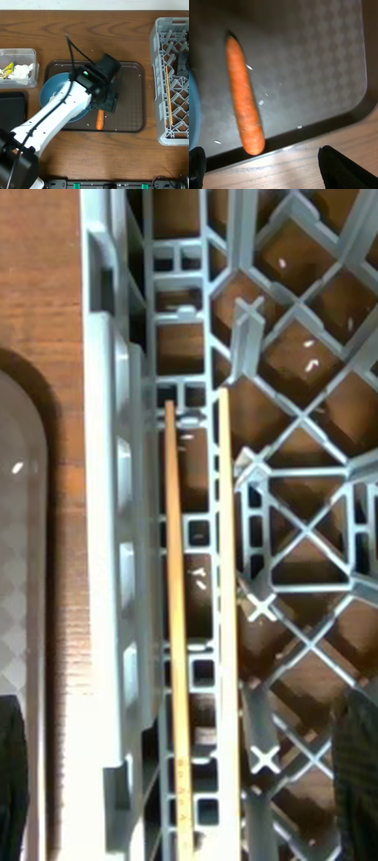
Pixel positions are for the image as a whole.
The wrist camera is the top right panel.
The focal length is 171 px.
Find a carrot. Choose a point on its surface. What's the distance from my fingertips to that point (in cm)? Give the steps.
Where the fingertips would meet: pixel (260, 155), depth ≈ 9.5 cm
Carrot: pixel (244, 99), depth ≈ 18.1 cm
Forward = object depth - fingertip depth = 18.1 - 9.5 = 8.6 cm
Right of the fingertips ≈ -1.8 cm
Down from the fingertips ≈ -2.8 cm
Distance = √(forward² + right² + down²) = √(8.6² + (-1.8)² + (-2.8)²) = 9.2 cm
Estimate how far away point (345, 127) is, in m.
0.226
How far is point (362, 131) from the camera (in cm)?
24.4
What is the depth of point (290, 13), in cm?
18.3
